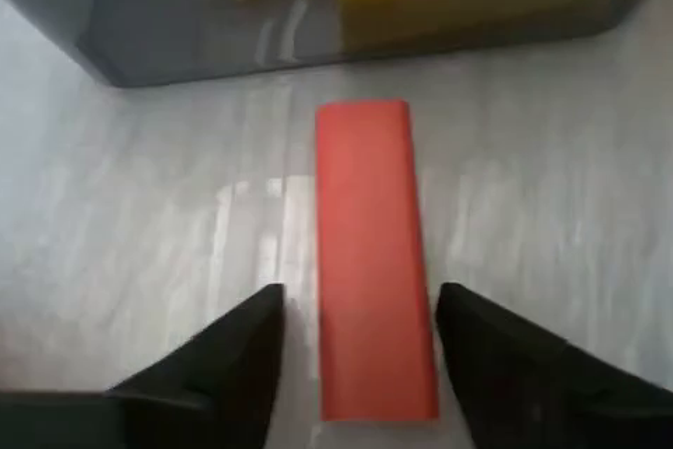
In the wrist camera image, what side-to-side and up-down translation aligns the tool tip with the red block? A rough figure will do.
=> Right by 0.00m; up by 0.02m
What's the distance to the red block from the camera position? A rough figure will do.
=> Around 0.10m
